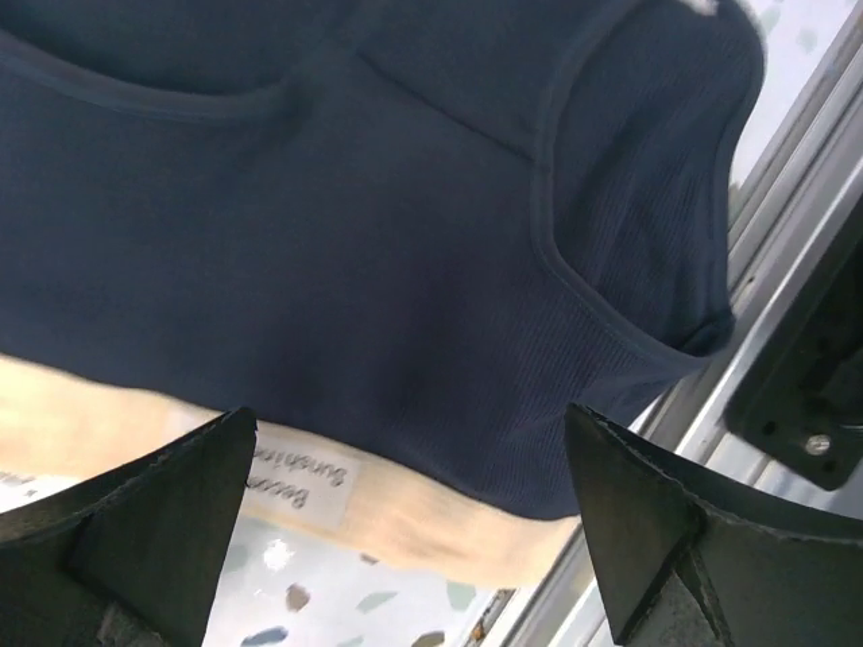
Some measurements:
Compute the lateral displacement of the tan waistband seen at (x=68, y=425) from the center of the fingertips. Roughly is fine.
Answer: 11 cm left.
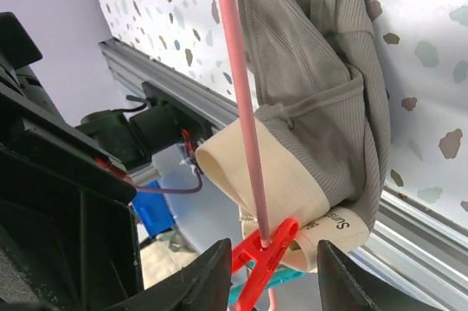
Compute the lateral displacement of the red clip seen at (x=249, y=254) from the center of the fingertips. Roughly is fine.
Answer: 1 cm left.
